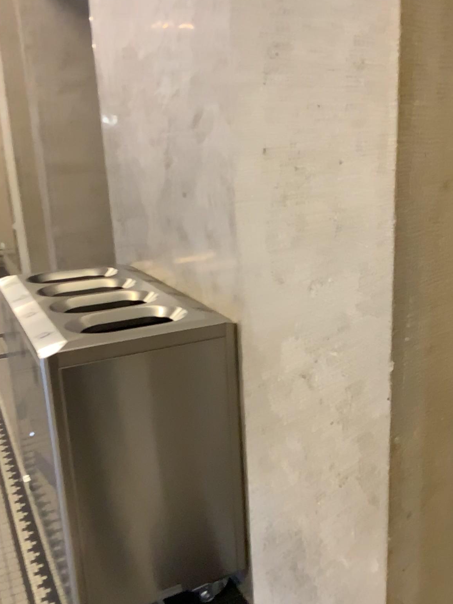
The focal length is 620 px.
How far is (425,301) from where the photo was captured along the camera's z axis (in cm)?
96

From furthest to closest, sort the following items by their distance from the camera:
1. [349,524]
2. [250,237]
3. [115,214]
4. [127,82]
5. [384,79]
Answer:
[115,214]
[127,82]
[250,237]
[349,524]
[384,79]

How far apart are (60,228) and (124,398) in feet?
10.8

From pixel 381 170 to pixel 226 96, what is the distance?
23.9 inches

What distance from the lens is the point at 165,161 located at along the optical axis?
2238mm

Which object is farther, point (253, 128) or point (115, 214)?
point (115, 214)

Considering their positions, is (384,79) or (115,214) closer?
(384,79)

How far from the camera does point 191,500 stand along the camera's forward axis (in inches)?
77.3

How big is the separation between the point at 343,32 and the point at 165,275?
5.16 ft

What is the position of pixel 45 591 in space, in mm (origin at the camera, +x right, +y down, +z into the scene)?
(-648, 1037, 2217)

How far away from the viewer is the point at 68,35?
4427 mm

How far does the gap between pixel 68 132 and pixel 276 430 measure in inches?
151

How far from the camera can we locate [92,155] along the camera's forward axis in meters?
4.69

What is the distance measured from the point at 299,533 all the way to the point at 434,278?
66 cm

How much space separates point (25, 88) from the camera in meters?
4.60

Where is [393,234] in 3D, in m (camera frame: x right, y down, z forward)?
(0.25, -0.10, 0.91)

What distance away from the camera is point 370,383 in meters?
1.01

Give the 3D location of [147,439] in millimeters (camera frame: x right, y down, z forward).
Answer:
(-235, 411, 1852)

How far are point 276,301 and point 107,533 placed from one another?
40.4 inches

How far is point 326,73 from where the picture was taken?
3.24ft

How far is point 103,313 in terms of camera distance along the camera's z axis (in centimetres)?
203

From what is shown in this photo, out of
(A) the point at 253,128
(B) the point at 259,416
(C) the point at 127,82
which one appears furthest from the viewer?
(C) the point at 127,82
